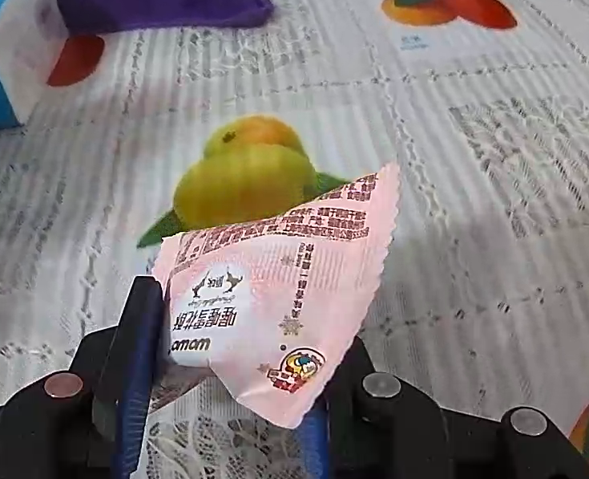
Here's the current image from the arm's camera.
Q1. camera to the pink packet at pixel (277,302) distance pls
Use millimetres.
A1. 92

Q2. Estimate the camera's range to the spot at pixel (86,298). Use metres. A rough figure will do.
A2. 0.16

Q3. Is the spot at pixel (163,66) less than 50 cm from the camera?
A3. Yes.

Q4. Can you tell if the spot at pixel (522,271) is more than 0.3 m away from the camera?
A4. No.

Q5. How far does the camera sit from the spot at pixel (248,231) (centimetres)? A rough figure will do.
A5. 11

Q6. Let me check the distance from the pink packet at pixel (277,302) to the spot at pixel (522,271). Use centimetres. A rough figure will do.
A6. 10

